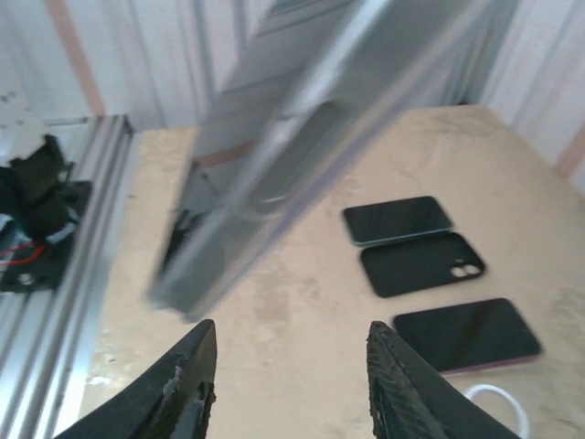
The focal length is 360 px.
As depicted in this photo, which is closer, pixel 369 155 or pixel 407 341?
pixel 407 341

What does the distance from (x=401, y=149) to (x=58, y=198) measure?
1.776 feet

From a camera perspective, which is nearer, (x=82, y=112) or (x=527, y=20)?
(x=527, y=20)

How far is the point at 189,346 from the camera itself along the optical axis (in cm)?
8.1

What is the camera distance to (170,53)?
0.660 m

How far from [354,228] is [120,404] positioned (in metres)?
0.452

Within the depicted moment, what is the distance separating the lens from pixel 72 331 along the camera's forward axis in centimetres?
39.9

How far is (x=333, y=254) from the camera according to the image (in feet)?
1.554

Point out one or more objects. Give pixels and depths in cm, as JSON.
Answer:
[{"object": "purple-rimmed black phone", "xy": [466, 334], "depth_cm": 38.8}, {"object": "matte black case", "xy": [420, 263], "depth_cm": 45.9}, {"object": "mint-rimmed black phone", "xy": [398, 219], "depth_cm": 50.7}, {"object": "mottled tan tabletop", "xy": [302, 312], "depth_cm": 41.4}]

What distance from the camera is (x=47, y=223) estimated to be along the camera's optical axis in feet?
1.492

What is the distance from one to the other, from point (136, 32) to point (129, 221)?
0.352 meters

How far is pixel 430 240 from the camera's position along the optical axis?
1.594 feet

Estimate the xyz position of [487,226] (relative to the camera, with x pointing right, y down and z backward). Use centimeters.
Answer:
(28.2, 1.3, -51.2)

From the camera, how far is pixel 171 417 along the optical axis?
6.8 cm

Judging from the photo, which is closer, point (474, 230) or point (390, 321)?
point (390, 321)

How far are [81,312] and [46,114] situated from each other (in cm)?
48.9

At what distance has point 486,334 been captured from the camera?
387 millimetres

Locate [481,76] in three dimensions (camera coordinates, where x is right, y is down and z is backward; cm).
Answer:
(40.0, -29.5, -74.8)
